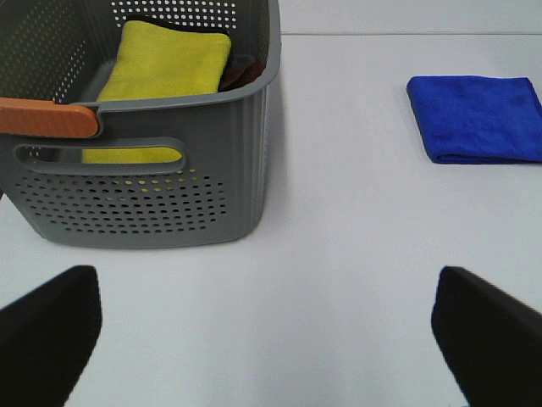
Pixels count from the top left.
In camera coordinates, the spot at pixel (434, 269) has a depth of 38.4 cm.
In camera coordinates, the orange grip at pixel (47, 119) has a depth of 25.3 cm.
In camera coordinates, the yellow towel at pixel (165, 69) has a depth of 51.5 cm.
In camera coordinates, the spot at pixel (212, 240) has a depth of 39.4 cm.
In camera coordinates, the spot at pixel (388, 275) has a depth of 38.4 cm.
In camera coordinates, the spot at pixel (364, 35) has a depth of 64.9 cm.
